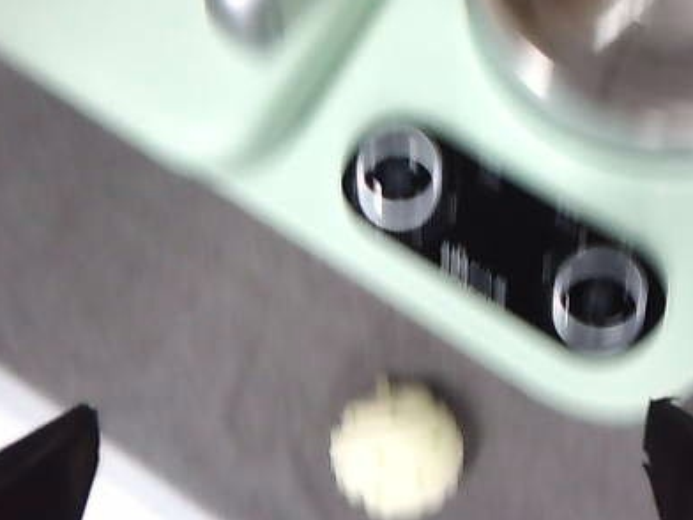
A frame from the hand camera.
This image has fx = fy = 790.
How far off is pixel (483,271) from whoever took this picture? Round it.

30 centimetres

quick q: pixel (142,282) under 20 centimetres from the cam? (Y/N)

N

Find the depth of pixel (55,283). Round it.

40 centimetres

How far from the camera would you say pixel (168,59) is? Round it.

29 centimetres

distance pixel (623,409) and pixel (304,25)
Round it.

18 centimetres

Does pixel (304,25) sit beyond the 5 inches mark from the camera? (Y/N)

Y

